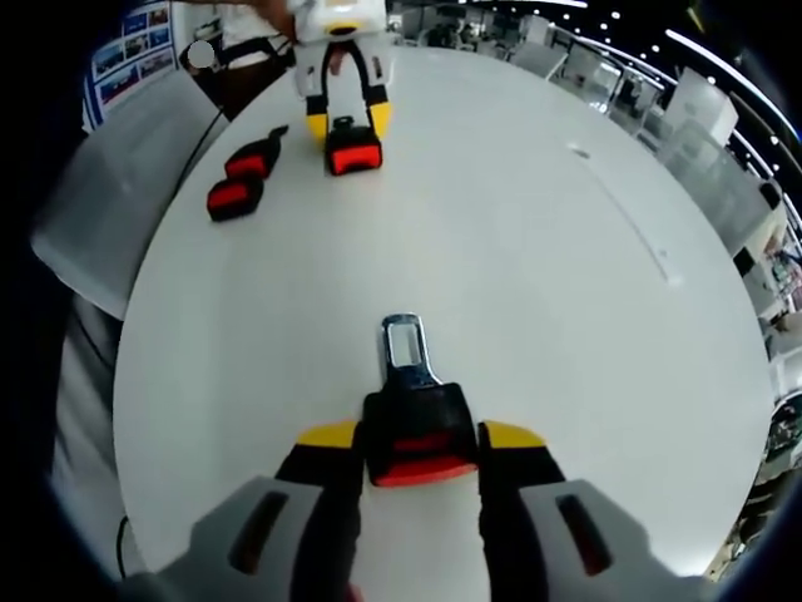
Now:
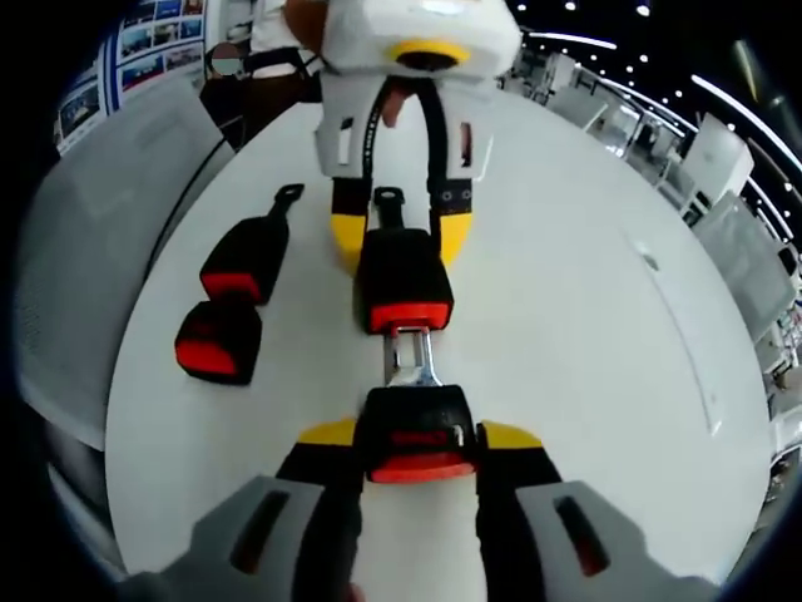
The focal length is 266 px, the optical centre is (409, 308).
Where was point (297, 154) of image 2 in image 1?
[282, 110]
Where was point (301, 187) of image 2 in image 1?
[286, 127]
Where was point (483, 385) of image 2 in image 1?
[406, 194]
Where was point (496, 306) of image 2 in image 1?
[419, 162]
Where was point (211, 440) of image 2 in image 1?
[223, 252]
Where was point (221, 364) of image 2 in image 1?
[239, 197]
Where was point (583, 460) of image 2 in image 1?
[498, 242]
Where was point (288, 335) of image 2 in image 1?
[282, 189]
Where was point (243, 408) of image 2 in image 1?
[249, 227]
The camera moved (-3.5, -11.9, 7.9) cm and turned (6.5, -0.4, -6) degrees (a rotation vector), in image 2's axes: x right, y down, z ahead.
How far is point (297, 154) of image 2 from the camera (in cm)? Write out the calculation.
Same point in image 1: (282, 110)
Lens distortion: too large to triangulate
Depth: about 29.4 cm
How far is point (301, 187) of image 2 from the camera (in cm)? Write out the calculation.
Same point in image 1: (286, 127)
Lens distortion: too large to triangulate
Depth: about 23.7 cm
